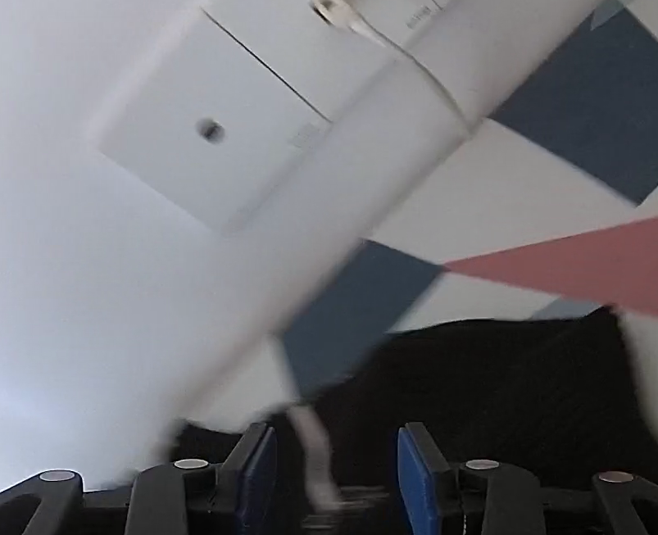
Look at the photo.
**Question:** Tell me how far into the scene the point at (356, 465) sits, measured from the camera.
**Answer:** 25.8 centimetres

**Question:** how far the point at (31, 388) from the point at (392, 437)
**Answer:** 24.7 centimetres

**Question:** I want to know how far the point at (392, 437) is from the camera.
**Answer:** 25.0 centimetres

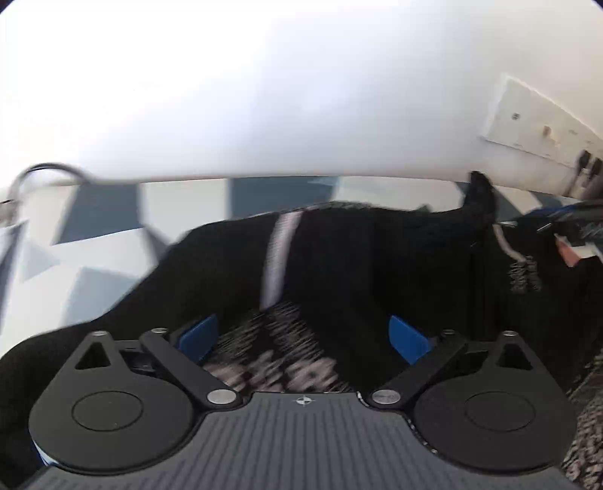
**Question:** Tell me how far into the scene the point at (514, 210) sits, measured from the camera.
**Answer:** 30.8 centimetres

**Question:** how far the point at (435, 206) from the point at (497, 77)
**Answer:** 18.2 centimetres

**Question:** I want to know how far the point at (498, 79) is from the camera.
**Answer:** 22.2 centimetres

